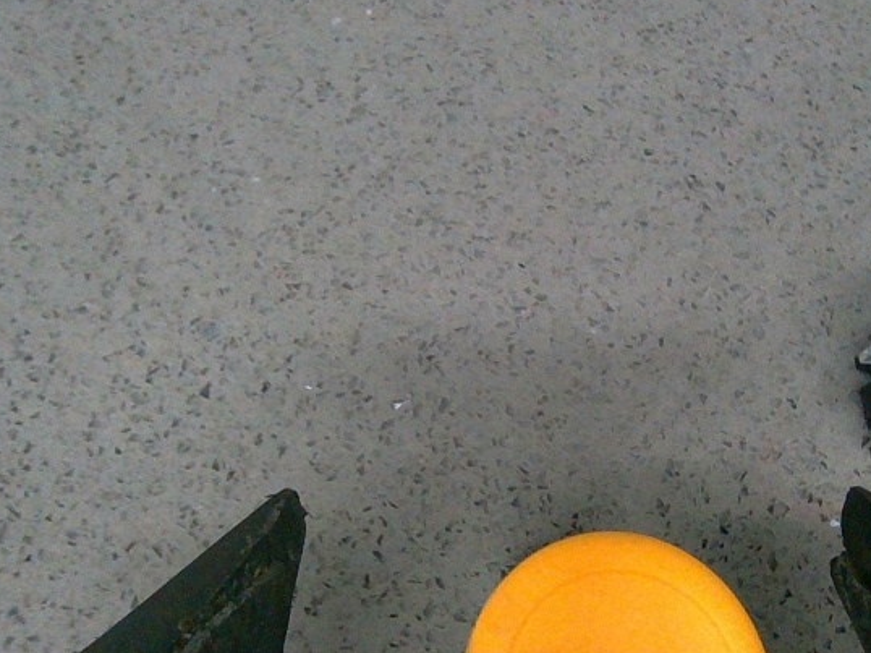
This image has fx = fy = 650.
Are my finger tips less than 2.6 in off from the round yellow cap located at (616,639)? yes
